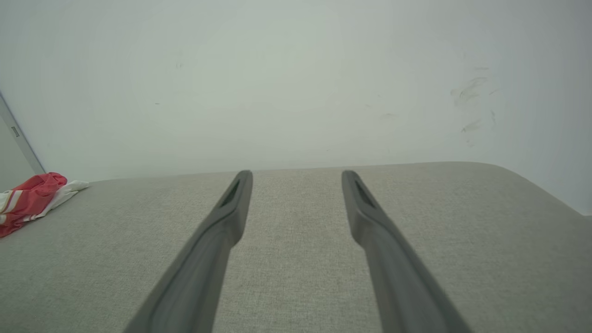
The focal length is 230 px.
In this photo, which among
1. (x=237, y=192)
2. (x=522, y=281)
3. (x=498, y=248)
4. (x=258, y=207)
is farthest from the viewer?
(x=258, y=207)

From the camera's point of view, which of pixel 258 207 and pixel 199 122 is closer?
pixel 258 207

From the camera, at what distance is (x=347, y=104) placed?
1.947 ft

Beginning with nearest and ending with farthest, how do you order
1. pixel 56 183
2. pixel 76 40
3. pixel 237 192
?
pixel 237 192
pixel 56 183
pixel 76 40

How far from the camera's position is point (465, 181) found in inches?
15.04

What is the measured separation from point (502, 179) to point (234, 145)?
63.0 centimetres

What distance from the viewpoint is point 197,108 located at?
0.654m

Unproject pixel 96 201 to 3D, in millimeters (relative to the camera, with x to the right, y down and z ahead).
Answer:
(-418, 79, 463)

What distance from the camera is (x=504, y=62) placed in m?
0.499

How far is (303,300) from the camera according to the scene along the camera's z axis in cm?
22.3

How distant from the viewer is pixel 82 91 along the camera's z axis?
68.3 cm

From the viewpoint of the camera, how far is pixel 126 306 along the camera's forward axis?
0.773 feet

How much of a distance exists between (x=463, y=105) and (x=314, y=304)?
0.596 metres

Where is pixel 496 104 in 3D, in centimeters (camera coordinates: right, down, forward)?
(50.0, -14.8, 53.7)

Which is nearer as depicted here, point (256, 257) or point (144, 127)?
point (256, 257)

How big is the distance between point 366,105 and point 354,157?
149mm

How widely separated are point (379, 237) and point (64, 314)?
35.6cm

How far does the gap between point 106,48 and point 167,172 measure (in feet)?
1.309

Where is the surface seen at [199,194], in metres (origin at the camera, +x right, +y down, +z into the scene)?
(-0.184, 0.058, 0.434)

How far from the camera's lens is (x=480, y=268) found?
0.761 ft

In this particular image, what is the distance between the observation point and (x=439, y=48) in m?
0.511

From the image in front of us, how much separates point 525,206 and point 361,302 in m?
0.294

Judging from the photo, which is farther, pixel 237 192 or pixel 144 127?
pixel 144 127
